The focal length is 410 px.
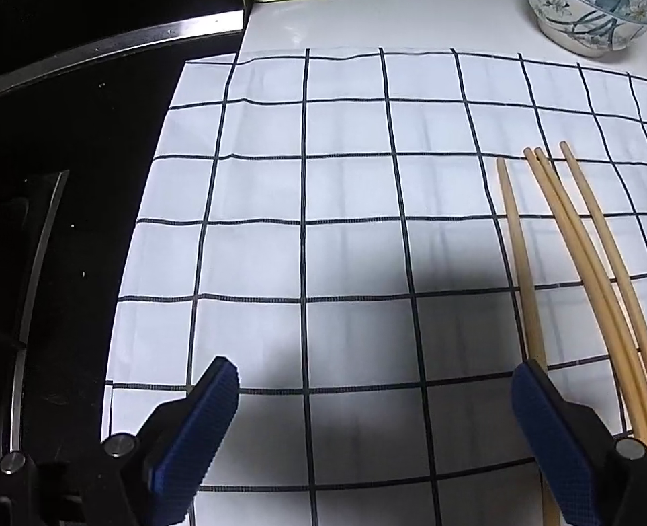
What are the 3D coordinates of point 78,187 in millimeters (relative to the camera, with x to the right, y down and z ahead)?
(-155, -45, 221)

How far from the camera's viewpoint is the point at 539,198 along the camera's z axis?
197 mm

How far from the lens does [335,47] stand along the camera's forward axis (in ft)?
0.797

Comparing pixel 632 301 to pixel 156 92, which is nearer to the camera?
pixel 632 301

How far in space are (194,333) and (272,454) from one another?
5.9 centimetres

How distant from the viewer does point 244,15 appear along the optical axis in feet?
0.919

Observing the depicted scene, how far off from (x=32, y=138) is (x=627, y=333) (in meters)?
0.405

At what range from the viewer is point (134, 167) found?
0.735 feet

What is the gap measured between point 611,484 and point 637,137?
260 mm

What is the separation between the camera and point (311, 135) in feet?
0.707

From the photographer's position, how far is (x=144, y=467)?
0.070 m

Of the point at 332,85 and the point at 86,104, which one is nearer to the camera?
the point at 332,85

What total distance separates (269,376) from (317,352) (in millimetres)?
22

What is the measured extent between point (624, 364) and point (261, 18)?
340mm

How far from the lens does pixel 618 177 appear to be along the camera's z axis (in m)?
0.201

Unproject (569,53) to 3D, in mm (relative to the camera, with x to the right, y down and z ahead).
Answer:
(197, -174, 262)

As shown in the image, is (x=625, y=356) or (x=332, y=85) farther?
(x=332, y=85)

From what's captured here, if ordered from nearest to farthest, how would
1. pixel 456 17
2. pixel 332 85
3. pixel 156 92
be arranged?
1. pixel 332 85
2. pixel 156 92
3. pixel 456 17

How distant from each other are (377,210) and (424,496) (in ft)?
0.430

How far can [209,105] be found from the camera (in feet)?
0.727

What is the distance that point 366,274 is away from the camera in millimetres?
182

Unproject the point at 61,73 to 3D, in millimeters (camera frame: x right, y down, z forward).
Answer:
(-240, -163, 284)

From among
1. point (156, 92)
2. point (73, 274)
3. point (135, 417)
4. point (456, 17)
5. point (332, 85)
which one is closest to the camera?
point (135, 417)
